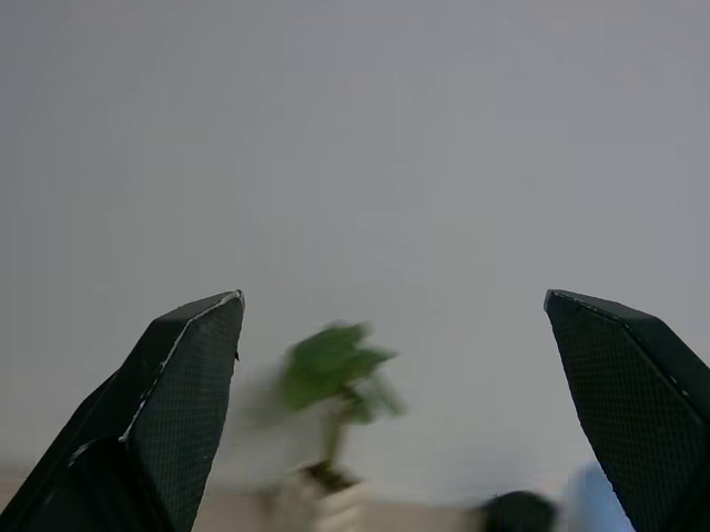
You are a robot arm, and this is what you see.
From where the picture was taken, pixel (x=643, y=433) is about 3 inches away.
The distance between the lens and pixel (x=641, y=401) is 3 inches.
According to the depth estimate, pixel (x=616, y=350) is 3 inches from the camera.
